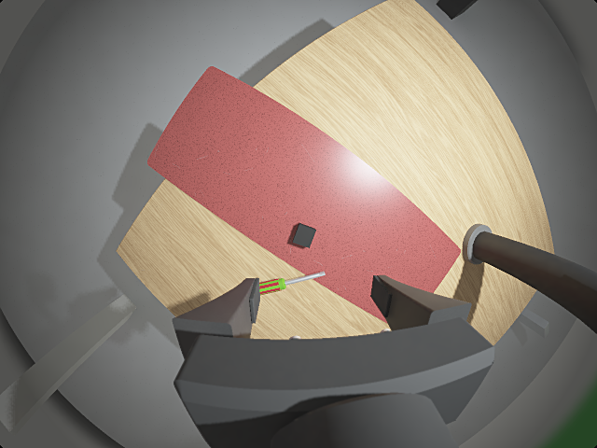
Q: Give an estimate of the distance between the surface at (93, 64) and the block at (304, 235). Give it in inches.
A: Approximately 74.9 inches.
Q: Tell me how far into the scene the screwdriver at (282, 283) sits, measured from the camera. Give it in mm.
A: Approximately 386 millimetres.
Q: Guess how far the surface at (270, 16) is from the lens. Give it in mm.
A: Approximately 908 millimetres.
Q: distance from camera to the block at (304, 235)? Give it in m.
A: Approximately 0.377 metres.
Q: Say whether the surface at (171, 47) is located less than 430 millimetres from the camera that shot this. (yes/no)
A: No.
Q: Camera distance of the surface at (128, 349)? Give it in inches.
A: Approximately 48.1 inches.
